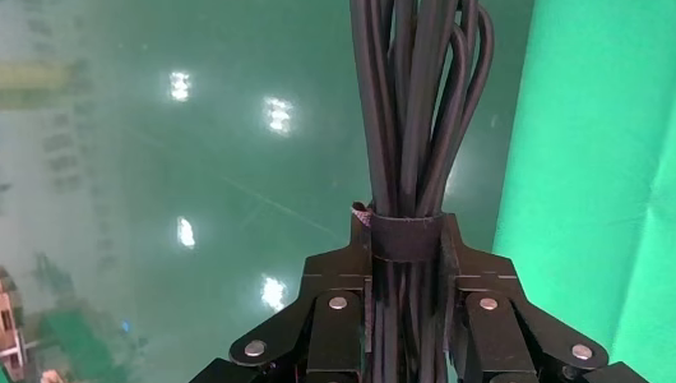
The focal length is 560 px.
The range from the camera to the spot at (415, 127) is 14.3 cm.
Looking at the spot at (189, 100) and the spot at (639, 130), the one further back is the spot at (189, 100).
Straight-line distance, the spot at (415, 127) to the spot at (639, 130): 29.1 cm.
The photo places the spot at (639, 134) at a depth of 36.7 cm.
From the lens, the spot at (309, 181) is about 63.5 cm away.
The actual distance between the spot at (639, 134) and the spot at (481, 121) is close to 12.7 cm.
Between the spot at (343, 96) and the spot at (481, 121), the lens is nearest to the spot at (481, 121).
